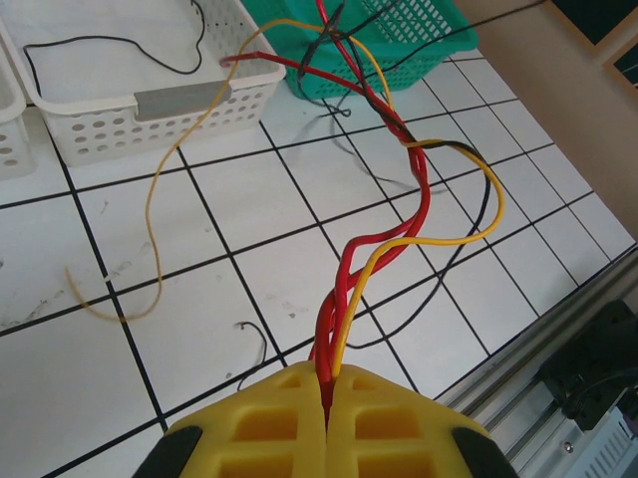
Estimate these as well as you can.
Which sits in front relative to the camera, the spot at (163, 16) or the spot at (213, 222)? The spot at (213, 222), I think.
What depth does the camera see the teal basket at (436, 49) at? Approximately 44.8 centimeters.
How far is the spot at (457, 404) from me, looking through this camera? It's 36.3 centimeters away.
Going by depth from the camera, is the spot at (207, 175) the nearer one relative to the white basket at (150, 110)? Nope
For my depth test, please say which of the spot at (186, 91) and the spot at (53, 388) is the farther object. Probably the spot at (186, 91).
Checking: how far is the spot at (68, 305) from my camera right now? The spot at (68, 305) sits about 29.1 centimeters away.
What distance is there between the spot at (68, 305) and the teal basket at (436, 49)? Around 44.7 centimeters.
